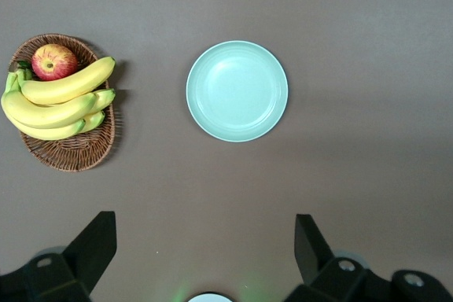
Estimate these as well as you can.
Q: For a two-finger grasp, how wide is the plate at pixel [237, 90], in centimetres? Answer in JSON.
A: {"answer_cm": 20.1}
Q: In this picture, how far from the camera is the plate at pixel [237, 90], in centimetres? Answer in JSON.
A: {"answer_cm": 60.9}
